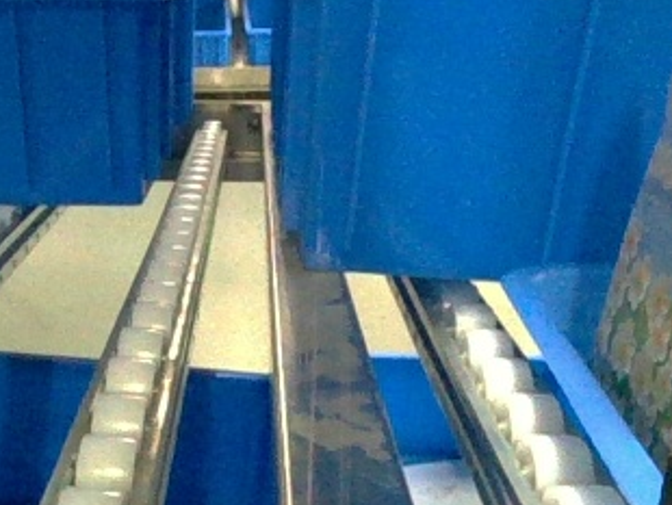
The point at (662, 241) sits 34.8 cm from the camera.
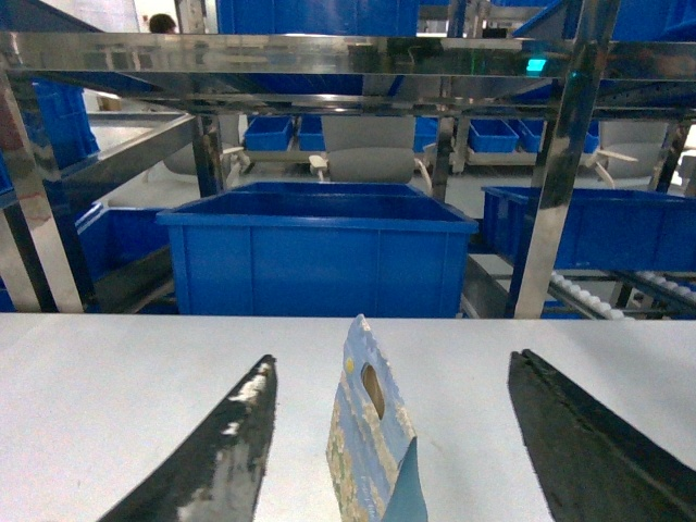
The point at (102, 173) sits 75.6 cm from the camera.
